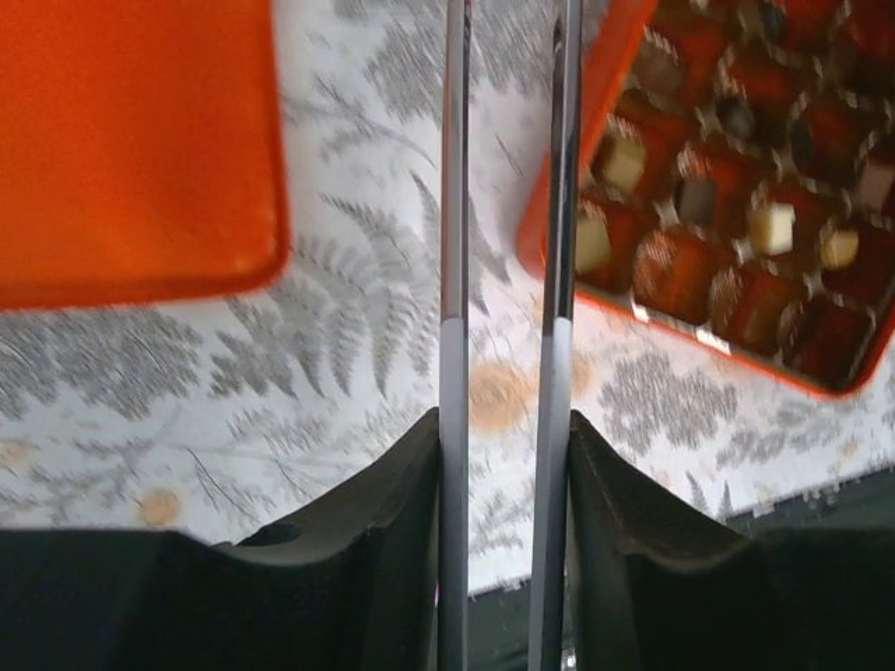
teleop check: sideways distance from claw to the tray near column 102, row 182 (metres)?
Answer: Maybe 0.177 metres left.
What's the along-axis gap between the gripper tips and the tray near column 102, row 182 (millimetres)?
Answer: That'd be 137 millimetres.
